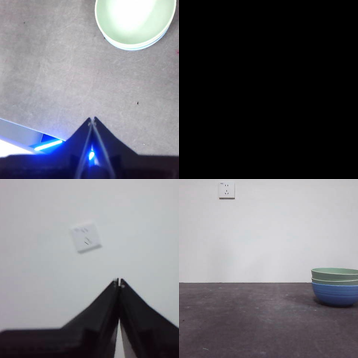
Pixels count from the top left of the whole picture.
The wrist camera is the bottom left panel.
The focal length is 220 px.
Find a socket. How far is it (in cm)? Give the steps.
Location: (86, 237)
Edge pixels: (81, 223), (89, 250)
Size in the image = sqrt((89 - 81)^2 + (250 - 223)^2) = 28 px
Real size: about 9.8 cm
Distance from the camera = focal length * real size / size in the image = 220 * 9.8 / 28 = 77.0 cm
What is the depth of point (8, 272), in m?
0.731
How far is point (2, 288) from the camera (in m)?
0.728
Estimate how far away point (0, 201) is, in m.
0.732
